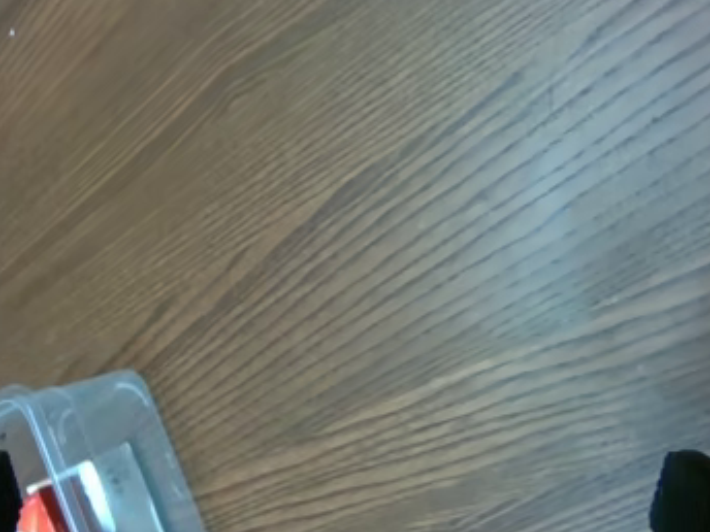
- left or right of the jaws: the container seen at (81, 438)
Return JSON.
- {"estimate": "left"}
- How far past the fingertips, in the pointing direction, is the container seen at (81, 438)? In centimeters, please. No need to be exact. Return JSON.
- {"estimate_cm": 24}
